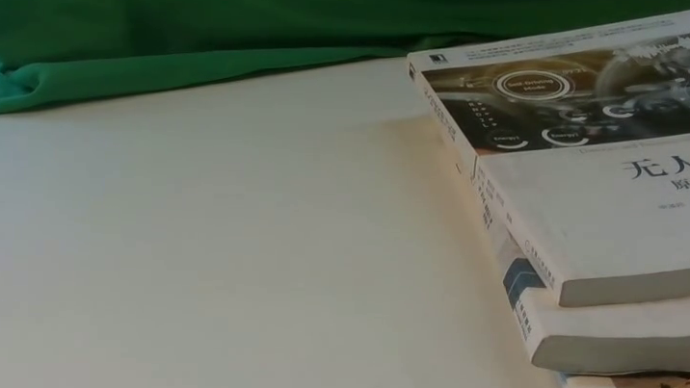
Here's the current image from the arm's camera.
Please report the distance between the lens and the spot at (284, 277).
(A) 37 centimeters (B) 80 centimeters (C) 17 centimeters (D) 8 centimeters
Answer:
A
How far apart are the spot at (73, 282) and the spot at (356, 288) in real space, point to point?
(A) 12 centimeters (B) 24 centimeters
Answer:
A
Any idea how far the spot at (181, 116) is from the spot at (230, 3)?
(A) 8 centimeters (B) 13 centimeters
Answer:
A
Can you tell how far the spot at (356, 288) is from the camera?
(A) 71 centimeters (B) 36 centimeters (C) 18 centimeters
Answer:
B
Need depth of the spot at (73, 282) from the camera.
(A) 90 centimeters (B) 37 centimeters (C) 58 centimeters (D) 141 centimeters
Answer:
B
